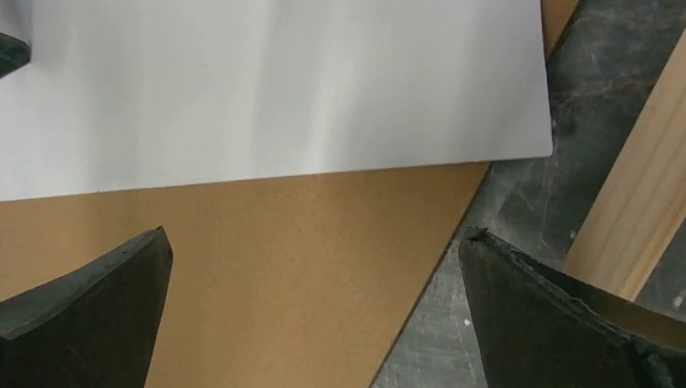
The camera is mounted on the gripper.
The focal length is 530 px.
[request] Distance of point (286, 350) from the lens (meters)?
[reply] Close to 0.226 meters.
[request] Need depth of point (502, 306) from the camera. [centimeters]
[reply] It's 11.9 centimeters away.
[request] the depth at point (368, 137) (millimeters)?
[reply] I'd say 180 millimeters.
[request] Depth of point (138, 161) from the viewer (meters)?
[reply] Approximately 0.253 meters.
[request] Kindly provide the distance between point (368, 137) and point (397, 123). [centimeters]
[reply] Just about 1.2 centimeters.
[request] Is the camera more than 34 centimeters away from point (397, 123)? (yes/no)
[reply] no
